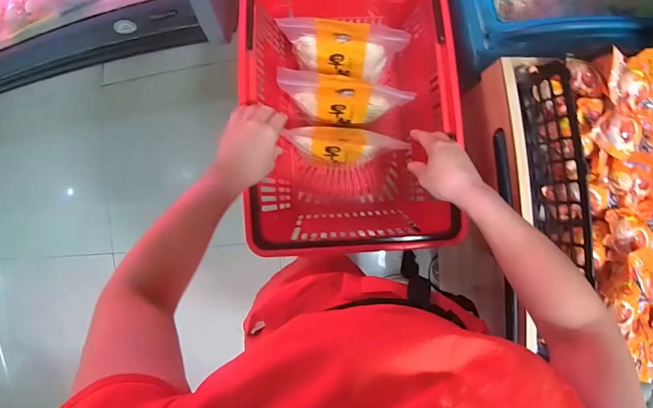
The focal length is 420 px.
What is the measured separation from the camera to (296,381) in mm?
210

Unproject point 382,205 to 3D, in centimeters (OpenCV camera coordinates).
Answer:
(10.9, 0.2, 80.1)

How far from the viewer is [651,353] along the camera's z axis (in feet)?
1.248

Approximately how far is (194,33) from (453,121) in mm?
506

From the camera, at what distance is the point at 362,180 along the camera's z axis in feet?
2.640

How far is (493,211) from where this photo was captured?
397 millimetres

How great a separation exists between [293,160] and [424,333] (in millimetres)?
597

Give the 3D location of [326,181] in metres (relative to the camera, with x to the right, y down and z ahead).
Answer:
(0.000, -0.043, 0.806)

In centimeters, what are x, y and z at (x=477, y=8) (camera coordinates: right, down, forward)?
(23.5, -30.6, 56.5)

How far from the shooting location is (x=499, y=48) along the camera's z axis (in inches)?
22.28

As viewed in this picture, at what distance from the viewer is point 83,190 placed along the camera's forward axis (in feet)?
3.944

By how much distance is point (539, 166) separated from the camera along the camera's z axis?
477 mm

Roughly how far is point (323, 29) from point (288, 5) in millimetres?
140

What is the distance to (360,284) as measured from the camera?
0.421m

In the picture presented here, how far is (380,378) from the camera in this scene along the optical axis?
0.706 ft
